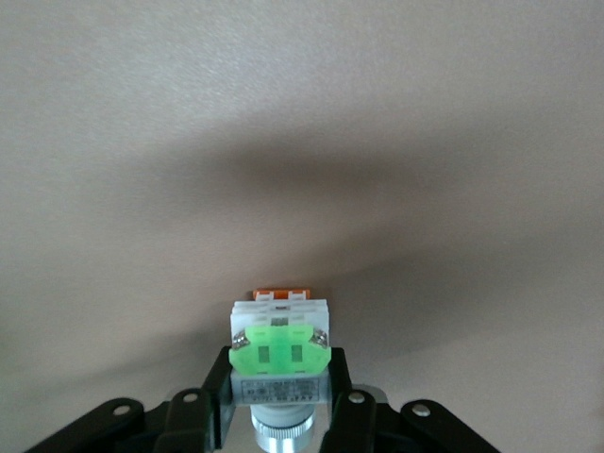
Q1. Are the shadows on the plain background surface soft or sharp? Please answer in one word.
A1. Soft

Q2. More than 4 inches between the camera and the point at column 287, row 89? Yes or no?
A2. yes

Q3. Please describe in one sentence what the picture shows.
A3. A white and green electrical component with a ridged metallic collar is positioned between two black gripper fingers, against a plain greyish-beige surface with soft shadows.

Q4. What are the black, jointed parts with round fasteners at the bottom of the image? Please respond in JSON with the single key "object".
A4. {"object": "gripper fingers"}

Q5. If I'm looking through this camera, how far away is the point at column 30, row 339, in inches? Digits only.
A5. 6.2

